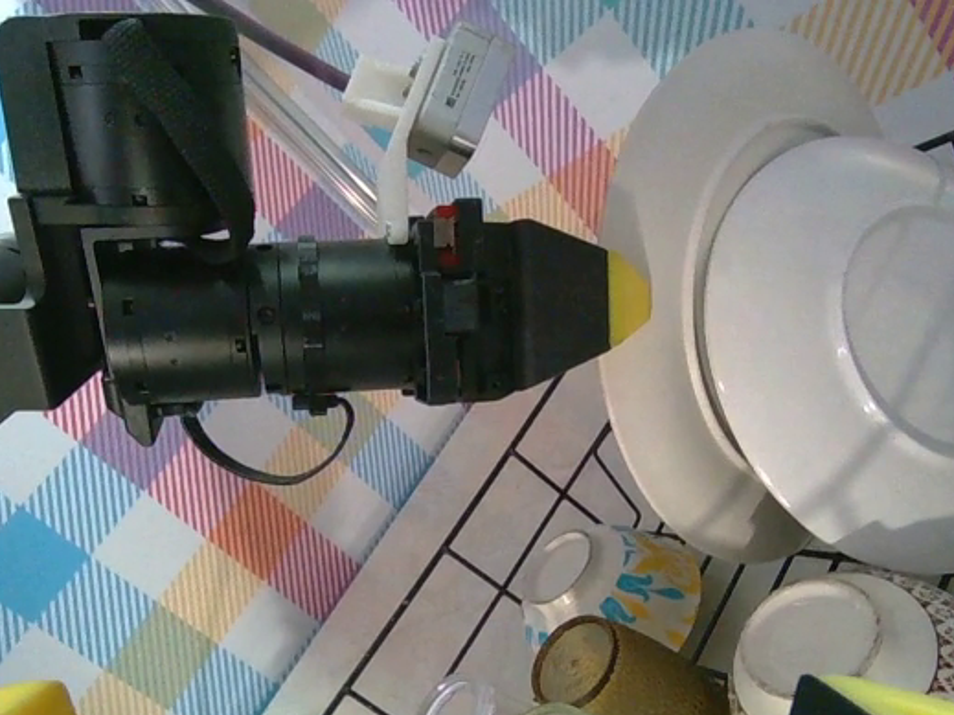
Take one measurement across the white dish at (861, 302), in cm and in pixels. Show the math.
Actual size ≈ 18.7 cm
Opposite edges: (861, 138), (861, 559)
Size in pixels = 559 - 138 = 421 px
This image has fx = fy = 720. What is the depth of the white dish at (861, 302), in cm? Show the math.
Distance = focal length × actual size / size in pixels = 720 × 18.7 / 421 = 32.0 cm
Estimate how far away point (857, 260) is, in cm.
31.1
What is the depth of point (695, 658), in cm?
38.1
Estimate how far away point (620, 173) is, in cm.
28.5
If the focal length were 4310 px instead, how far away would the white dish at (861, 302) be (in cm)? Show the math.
Distance = focal length × actual size / size in pixels = 4310 × 18.7 / 421 = 191.4 cm
